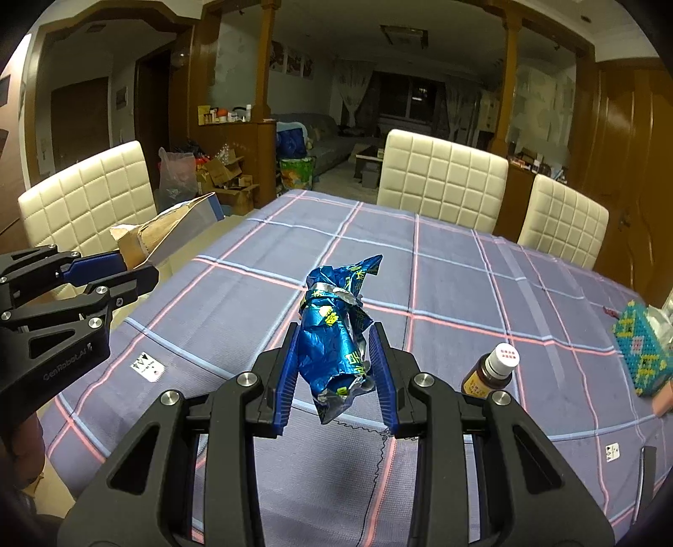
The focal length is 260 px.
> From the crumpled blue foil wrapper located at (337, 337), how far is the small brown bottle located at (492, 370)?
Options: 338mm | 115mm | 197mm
197mm
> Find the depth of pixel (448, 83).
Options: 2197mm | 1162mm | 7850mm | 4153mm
4153mm
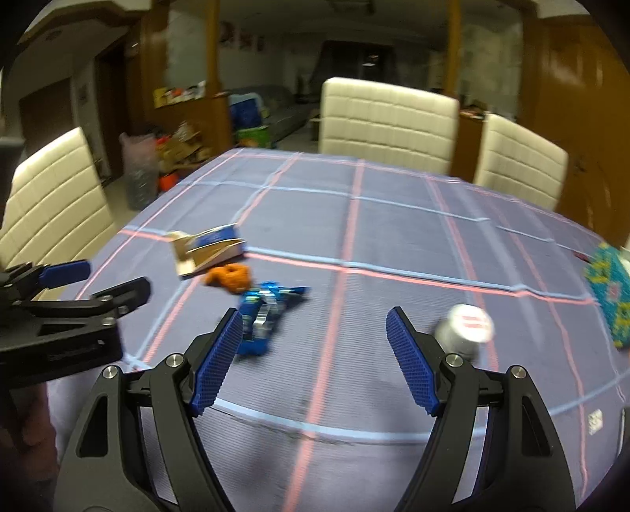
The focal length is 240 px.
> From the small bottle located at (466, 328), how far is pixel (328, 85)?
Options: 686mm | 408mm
686mm
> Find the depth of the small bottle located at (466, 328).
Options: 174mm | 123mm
123mm
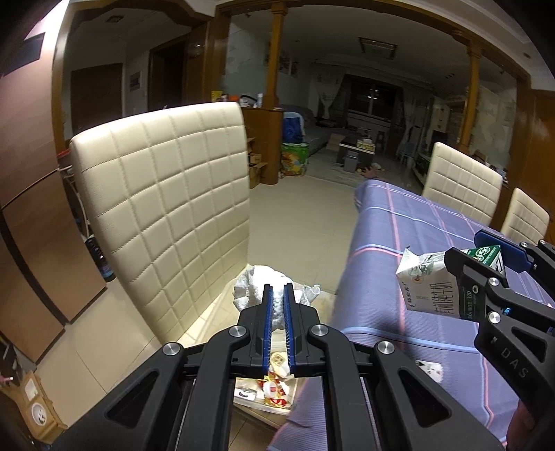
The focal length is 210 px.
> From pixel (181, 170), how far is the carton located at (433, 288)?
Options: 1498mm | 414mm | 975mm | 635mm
414mm
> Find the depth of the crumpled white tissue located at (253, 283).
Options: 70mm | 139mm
139mm
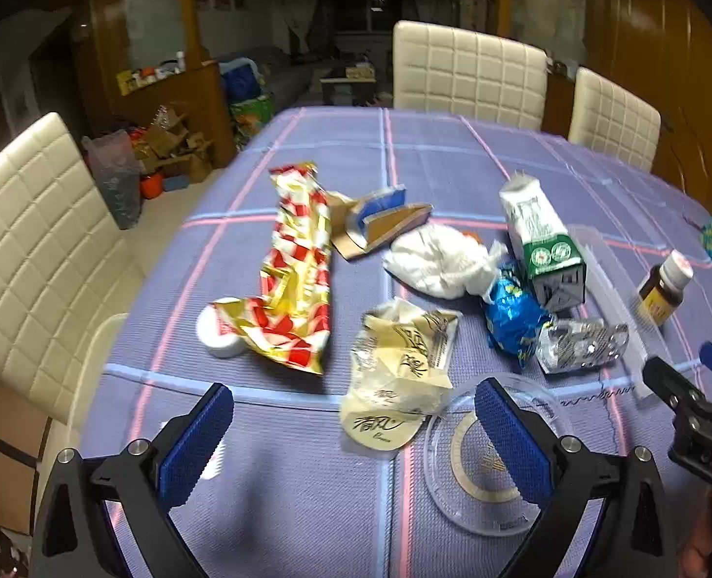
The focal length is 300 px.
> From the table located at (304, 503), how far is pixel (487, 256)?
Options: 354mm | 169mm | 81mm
169mm
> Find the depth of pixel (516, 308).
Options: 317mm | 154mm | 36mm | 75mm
154mm
